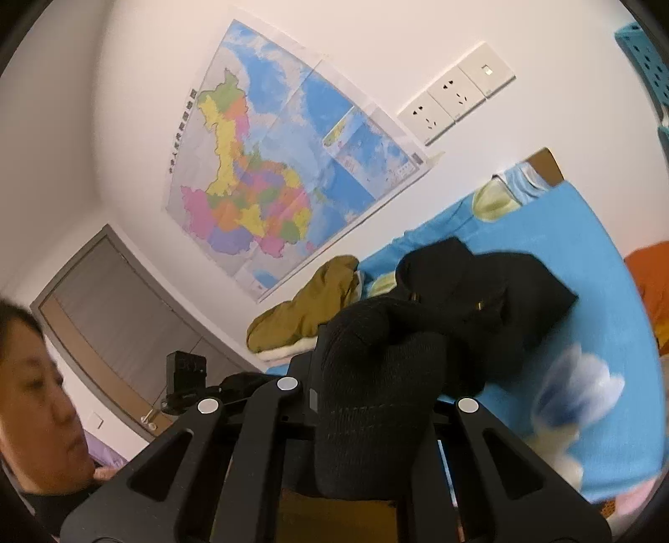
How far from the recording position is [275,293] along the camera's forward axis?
3.368 ft

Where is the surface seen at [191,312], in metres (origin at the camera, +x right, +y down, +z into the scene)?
(-0.977, 0.285, 1.563)

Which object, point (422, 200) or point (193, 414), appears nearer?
point (193, 414)

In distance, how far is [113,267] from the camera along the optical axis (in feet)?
4.21

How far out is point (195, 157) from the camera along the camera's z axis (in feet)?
2.33

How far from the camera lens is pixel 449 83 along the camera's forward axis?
340 millimetres

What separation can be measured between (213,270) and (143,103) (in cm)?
82.2

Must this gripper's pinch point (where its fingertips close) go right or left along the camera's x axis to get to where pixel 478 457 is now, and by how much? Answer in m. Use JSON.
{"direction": "right", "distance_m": 0.036}

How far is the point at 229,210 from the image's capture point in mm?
811

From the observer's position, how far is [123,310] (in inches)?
50.05

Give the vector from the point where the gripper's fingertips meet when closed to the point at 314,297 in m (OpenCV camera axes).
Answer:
(-0.053, 0.032, 0.538)

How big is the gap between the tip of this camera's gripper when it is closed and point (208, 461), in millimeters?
89

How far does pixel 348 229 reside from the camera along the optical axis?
67.1 centimetres

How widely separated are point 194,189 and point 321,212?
518mm

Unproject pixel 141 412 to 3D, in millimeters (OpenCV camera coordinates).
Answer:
(-1243, 915, 1133)

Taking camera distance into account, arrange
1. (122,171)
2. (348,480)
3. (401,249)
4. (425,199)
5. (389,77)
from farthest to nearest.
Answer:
(122,171)
(401,249)
(425,199)
(389,77)
(348,480)

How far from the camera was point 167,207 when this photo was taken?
960 mm

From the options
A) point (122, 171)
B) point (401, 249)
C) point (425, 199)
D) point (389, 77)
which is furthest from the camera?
point (122, 171)

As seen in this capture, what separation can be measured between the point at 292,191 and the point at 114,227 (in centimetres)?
165.6

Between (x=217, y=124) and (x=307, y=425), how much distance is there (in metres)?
0.78

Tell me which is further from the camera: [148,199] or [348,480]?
[148,199]

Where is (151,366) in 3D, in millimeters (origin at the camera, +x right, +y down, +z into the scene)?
(-1190, 619, 1289)

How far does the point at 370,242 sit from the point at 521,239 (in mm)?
381

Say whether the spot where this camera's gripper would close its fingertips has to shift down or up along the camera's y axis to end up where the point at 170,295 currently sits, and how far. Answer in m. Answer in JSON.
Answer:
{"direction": "down", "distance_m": 0.131}

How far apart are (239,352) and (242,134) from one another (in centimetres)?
150.1

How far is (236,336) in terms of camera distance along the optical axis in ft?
5.09

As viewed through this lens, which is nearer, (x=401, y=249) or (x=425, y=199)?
(x=425, y=199)
